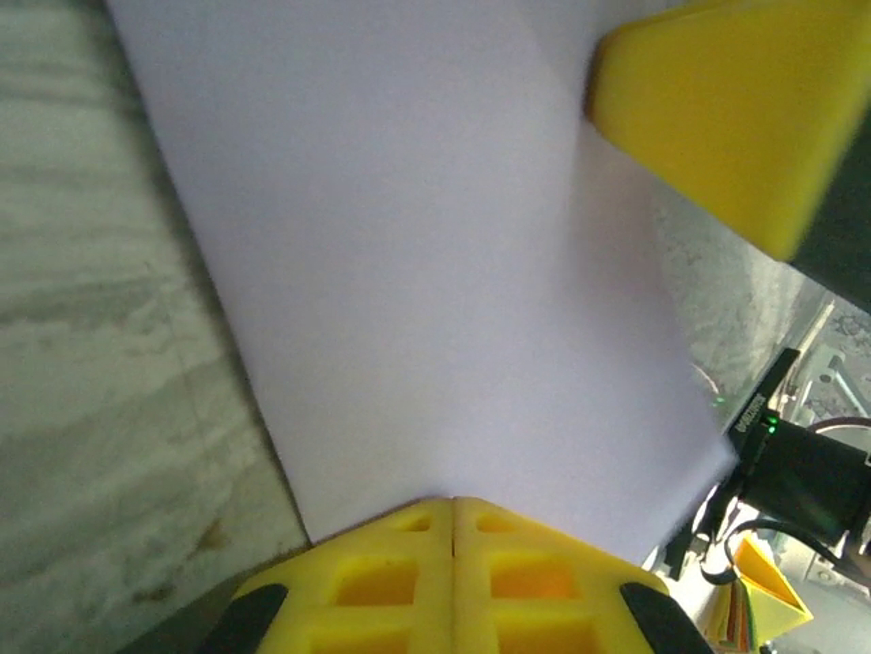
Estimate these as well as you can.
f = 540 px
How far the fingers are from the paper near (425, 237) in centimetres?
Roughly 5.2 centimetres.
